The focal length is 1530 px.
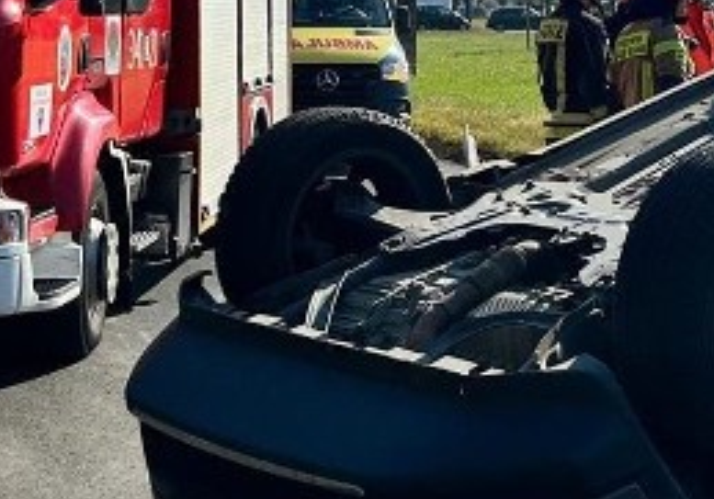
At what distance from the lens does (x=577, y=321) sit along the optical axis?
327 cm

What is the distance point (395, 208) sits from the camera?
438 cm

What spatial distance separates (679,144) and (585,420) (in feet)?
6.44

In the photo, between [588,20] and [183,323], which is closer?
[183,323]

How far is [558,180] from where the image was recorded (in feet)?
14.8

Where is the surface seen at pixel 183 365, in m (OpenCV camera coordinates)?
(-0.38, 0.25, 3.46)

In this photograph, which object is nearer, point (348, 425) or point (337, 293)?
point (348, 425)

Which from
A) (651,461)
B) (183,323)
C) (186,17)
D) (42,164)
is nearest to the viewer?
(651,461)

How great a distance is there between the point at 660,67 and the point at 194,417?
16.6ft

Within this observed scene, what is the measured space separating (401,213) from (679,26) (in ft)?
13.9

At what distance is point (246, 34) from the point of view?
9.97 m

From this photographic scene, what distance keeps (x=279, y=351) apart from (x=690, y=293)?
36.0 inches

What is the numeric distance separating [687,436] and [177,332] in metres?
1.29

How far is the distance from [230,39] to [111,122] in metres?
2.45

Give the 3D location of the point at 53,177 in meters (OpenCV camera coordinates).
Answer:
(-1.21, -0.29, 6.38)

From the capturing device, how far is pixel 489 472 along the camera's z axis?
279 cm

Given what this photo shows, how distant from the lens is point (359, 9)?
1453cm

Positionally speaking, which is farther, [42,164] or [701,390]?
[42,164]

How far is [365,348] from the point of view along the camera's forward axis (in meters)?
3.15

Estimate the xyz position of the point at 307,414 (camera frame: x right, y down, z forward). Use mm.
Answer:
(-95, 325, 3063)

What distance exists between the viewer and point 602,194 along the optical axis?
13.9ft

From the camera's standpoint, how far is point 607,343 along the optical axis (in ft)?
10.4

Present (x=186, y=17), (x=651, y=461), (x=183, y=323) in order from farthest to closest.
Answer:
(x=186, y=17) > (x=183, y=323) > (x=651, y=461)
